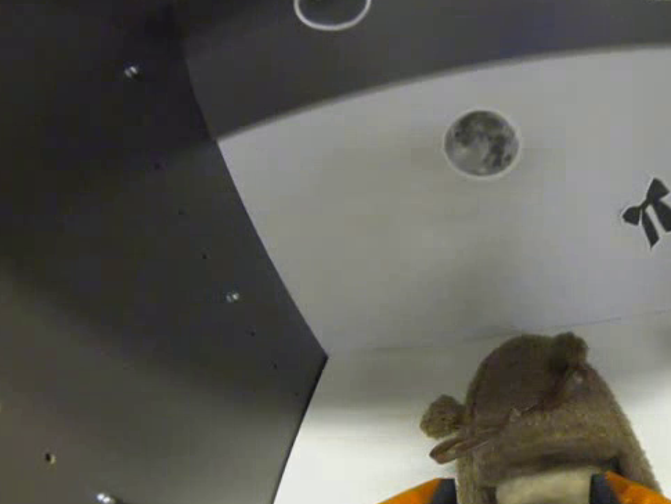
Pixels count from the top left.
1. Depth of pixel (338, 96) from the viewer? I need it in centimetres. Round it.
~23 centimetres.
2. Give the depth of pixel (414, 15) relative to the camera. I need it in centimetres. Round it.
~19 centimetres.
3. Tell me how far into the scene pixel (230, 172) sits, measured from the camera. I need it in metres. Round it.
~0.28 metres.
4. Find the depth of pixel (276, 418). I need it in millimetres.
~273 millimetres.
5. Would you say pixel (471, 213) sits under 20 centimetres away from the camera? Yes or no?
No.
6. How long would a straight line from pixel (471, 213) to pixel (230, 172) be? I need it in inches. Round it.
~6 inches.
